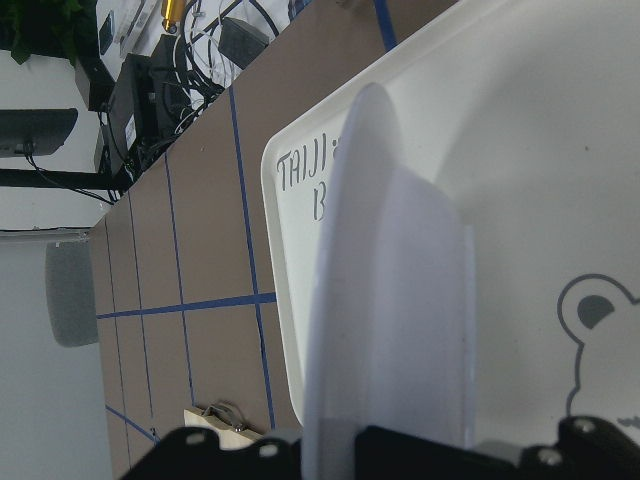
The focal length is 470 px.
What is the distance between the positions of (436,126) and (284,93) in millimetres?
186

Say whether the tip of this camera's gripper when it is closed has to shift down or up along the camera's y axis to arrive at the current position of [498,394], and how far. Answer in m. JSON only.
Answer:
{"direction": "down", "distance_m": 0.028}

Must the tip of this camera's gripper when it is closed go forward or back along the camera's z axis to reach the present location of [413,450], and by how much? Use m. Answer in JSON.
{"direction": "back", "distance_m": 0.050}

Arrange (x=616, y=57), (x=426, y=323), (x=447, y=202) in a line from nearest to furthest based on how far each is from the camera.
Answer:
1. (x=616, y=57)
2. (x=426, y=323)
3. (x=447, y=202)

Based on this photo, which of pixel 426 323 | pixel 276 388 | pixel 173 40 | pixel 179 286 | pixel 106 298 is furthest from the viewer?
pixel 106 298

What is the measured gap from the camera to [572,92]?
0.216m

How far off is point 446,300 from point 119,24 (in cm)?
105.3

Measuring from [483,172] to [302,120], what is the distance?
18.0 cm

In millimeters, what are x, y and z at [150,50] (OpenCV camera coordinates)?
(-335, -370, 907)

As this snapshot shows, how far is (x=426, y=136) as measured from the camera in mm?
287

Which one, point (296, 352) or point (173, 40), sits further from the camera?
point (173, 40)

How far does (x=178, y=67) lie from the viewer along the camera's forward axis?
695 millimetres

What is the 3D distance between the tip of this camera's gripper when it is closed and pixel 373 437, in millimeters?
42

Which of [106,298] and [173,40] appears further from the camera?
[106,298]

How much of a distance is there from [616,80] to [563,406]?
154 mm

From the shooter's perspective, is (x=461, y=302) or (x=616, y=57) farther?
(x=461, y=302)

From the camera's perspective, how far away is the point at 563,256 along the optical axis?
0.733 feet

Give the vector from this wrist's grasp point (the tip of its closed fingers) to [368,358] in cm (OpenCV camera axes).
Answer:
(0.6, -1.1, 2.1)

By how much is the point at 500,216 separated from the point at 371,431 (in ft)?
0.540

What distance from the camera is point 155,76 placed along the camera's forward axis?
2.592ft

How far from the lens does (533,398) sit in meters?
0.240

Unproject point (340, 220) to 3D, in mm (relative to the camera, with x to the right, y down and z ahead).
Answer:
(7, -7, 166)

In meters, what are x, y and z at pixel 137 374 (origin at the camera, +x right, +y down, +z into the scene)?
(-0.362, 0.264, 0.912)

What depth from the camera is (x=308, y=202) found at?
0.395 meters

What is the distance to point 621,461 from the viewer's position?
9.7cm

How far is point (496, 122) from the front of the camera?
248 millimetres

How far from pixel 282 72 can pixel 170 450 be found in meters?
0.376
